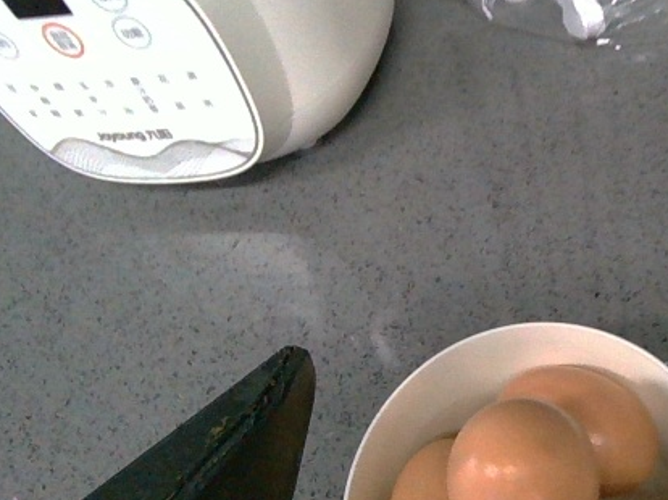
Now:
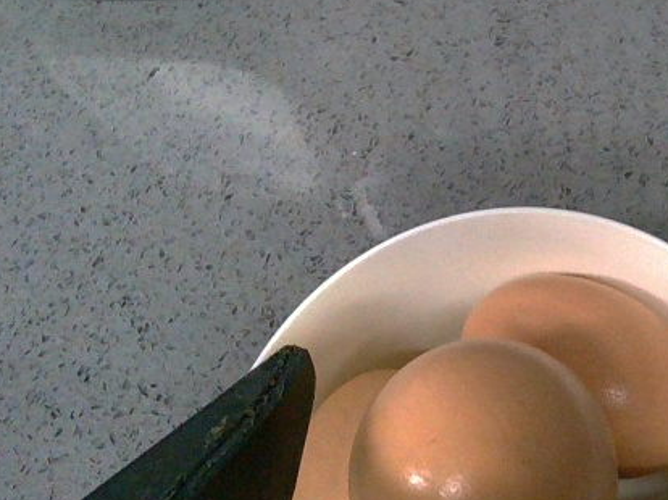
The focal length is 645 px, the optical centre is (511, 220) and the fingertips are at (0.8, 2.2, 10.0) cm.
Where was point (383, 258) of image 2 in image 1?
[438, 364]
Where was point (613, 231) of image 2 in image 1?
[590, 334]
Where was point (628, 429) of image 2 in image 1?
[608, 459]
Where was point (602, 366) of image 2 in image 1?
[588, 420]
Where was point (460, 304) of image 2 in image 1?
[488, 393]
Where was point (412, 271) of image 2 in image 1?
[456, 372]
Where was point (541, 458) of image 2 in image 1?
[558, 459]
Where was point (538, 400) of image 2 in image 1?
[554, 427]
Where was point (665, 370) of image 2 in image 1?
[630, 420]
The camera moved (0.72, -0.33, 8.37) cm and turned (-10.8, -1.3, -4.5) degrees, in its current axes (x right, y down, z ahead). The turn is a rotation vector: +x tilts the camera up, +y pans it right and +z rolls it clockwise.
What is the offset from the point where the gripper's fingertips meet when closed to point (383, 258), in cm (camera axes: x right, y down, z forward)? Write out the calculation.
Same point in image 1: (438, 364)
Lens distortion: small
With the camera's turn undone = (438, 364) rotated by (10.8, 1.3, 4.5) degrees = (448, 235)
Shift in x = 448 − 383 = 65 px
Pixels from centre = 448 − 511 = -63 px
Depth = (focal length × move right − pixels from centre × move ahead) / shift = (645 × 0.72 − (-63) × 8.37) / 65 = (464.4 − (-527.31)) / 65 = 991.71 / 65 = 15.3 cm
Right of the camera = (x − centre x) × depth / focal length = (383 − 511) × 15.3 / 645 = -3.0 cm
Down from the camera = (y − centre y) × depth / focal length = (258 − 220) × 15.3 / 645 = 0.9 cm
From the fingertips = (right, down, depth) − fingertips = (-3.0, 0.9, 15.3) − (0.8, 2.2, 10.0) = (-3.8, -1.3, 5.3) cm
Between the fingers? no
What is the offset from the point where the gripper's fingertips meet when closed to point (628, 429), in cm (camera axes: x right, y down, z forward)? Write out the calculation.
Same point in image 1: (608, 459)
Lens distortion: small
With the camera's turn undone = (608, 459) rotated by (10.8, 1.3, 4.5) degrees = (604, 336)
Shift in y = 336 − 429 = -93 px
Pixels from centre = 336 − 220 = 116 px
Depth = (focal length × move down − pixels from centre × move ahead) / shift = (645 × (-0.33) − 116 × 8.37) / (-93) = (-212.85 − 970.92) / (-93) = -1183.77 / (-93) = 12.7 cm
Right of the camera = (x − centre x) × depth / focal length = (628 − 511) × 12.7 / 645 = 2.3 cm
Down from the camera = (y − centre y) × depth / focal length = (429 − 220) × 12.7 / 645 = 4.1 cm
From the fingertips = (right, down, depth) − fingertips = (2.3, 4.1, 12.7) − (0.8, 2.2, 10.0) = (1.5, 1.9, 2.7) cm
Between the fingers? no
